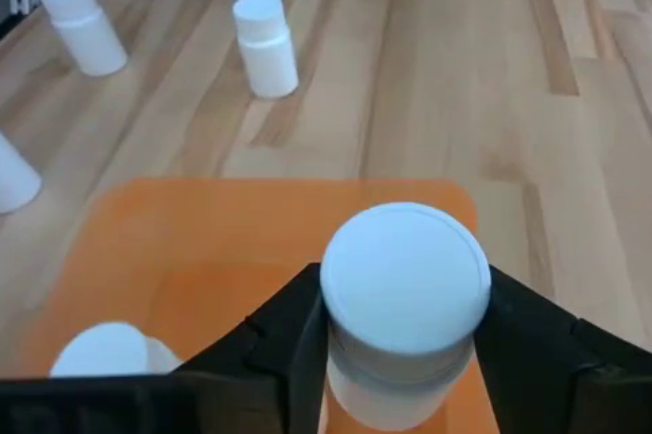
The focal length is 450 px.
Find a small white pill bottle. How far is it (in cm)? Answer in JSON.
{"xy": [403, 267], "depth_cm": 9.1}
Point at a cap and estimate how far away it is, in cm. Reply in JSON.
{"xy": [257, 8], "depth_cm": 32.0}
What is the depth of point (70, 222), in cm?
29.3
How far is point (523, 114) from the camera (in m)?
0.344
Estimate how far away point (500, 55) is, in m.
0.392
